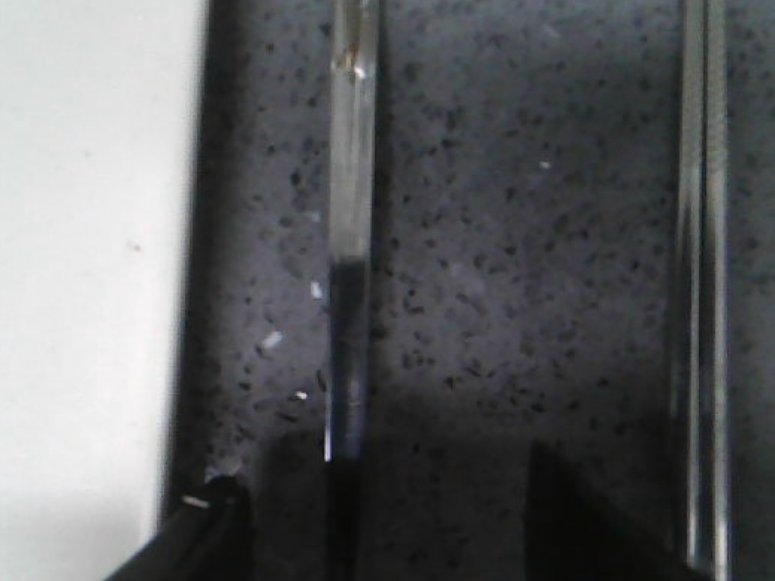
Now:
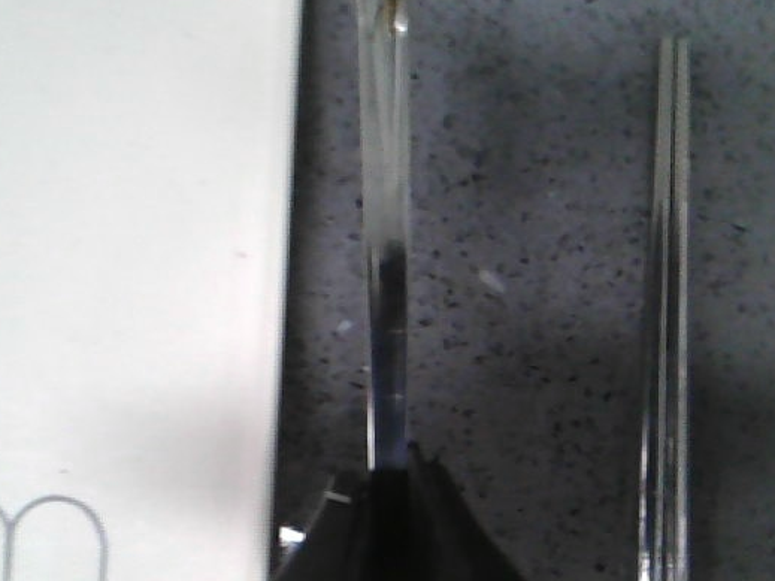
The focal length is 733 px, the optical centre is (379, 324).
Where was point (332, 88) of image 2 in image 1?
[256, 29]
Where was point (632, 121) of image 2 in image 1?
[649, 68]
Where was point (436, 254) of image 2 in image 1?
[395, 244]
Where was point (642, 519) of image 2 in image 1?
out of view
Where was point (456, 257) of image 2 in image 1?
[420, 248]
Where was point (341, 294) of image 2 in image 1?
[268, 298]
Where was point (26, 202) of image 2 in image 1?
out of view
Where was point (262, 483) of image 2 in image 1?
hidden
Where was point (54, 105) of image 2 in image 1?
out of view
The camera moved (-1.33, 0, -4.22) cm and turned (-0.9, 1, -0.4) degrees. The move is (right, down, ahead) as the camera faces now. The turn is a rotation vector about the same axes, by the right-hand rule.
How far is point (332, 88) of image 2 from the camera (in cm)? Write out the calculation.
In image 1: (256, 29)
Lens distortion: small
Without the rotation = (256, 29) rotated by (0.9, -1, 0.4) degrees = (244, 14)
Shift in x = 244 - 332 = -88 px
Pixels from centre = 244 - 379 = -135 px
Depth = (focal length · move right - pixels from centre · move ahead) / shift = (733 · (-1.33) - (-135) · (-4.22)) / (-88) = (-974.89 - 569.7) / (-88) = -1544.59 / (-88) = 17.6 cm
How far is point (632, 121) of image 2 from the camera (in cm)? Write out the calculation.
In image 1: (649, 68)
Lens distortion: small
Without the rotation = (649, 68) rotated by (0.9, -1, 0.4) degrees = (638, 59)
Shift in y = 59 - 121 = -62 px
Pixels from centre = 59 - 324 = -265 px
Depth = (focal length · move down - pixels from centre · move ahead) / shift = (733 · 0 - (-265) · (-4.22)) / (-62) = (0 - 1118.3) / (-62) = -1118.3 / (-62) = 18.0 cm
